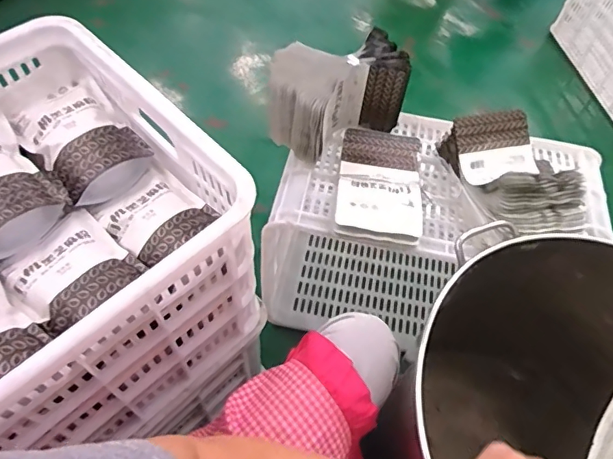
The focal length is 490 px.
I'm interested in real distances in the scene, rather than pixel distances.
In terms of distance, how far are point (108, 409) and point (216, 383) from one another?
0.780 ft

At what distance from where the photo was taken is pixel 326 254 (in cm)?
124.7

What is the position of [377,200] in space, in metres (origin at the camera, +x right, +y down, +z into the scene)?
(0.116, -0.047, 0.811)

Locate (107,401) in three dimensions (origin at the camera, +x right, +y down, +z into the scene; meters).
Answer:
(-0.241, 0.208, 0.596)

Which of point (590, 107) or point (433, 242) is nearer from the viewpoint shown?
point (433, 242)

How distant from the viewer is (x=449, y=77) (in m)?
1.755

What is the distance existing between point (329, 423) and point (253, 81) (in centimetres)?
131.2

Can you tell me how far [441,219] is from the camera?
86.0 cm

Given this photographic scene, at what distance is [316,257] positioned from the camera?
1.243 meters

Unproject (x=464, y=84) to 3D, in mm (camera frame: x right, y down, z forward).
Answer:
(558, -514, 1755)

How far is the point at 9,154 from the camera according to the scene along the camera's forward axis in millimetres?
619

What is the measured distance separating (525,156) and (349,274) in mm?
516

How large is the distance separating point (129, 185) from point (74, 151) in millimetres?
74

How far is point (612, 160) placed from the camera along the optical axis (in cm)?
166.4

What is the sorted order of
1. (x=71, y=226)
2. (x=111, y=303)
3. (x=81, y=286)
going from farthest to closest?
(x=71, y=226) → (x=81, y=286) → (x=111, y=303)

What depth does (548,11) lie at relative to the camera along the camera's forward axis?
82.31 inches

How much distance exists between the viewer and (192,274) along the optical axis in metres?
0.534

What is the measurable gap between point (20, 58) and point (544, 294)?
3.341 ft

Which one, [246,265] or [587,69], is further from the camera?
[587,69]

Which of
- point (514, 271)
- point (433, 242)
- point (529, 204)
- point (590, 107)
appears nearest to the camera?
point (529, 204)

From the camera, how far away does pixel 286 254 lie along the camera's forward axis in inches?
48.45

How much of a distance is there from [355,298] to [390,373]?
0.555 meters

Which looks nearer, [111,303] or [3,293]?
[111,303]
